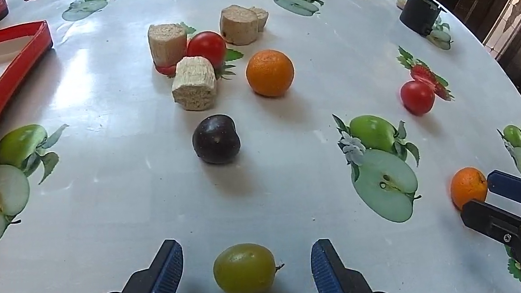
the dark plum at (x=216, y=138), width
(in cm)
2.6 centimetres
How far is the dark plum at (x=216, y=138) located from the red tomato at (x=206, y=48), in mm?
83 millimetres
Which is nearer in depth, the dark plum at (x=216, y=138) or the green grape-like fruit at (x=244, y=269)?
The green grape-like fruit
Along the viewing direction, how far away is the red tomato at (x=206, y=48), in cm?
18.7 centimetres
